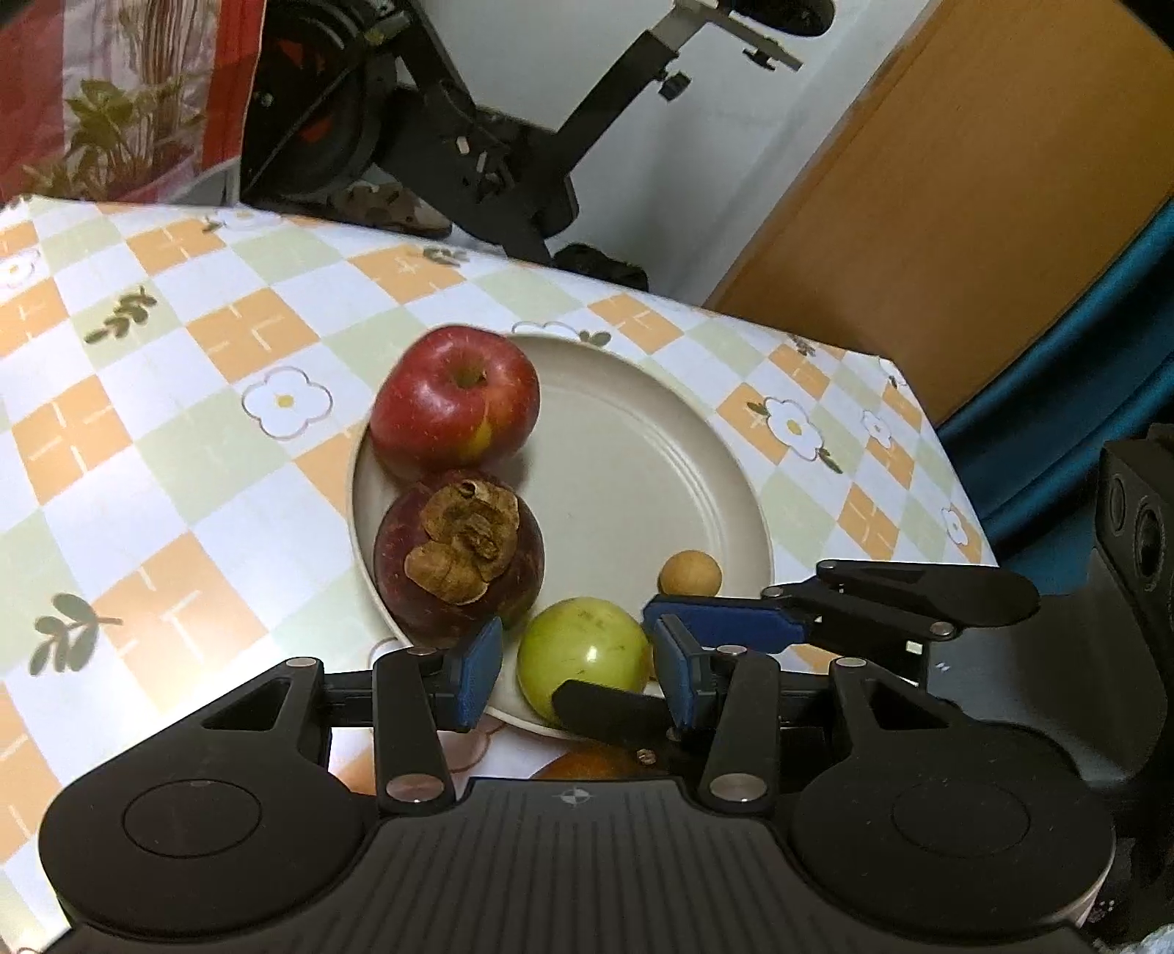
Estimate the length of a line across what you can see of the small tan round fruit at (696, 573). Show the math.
Physical size ≈ 2.6 cm
Opposite edges: (660, 573), (722, 573)
Size in the image = 722 - 660 = 62 px
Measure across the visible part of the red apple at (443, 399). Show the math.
Physical size ≈ 6.1 cm
Opposite edges: (369, 416), (538, 379)
Size in the image = √((538 - 369)² + (416 - 379)²) = 173 px
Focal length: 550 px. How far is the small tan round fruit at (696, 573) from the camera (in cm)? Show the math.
Distance from the camera = focal length · physical size / size in the image = 550 · 2.6 / 62 = 23.1 cm
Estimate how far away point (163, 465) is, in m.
0.17
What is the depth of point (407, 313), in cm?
26.0
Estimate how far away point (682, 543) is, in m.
0.24
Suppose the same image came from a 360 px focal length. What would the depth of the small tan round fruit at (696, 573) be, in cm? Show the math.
Distance from the camera = focal length · physical size / size in the image = 360 · 2.6 / 62 = 15.1 cm
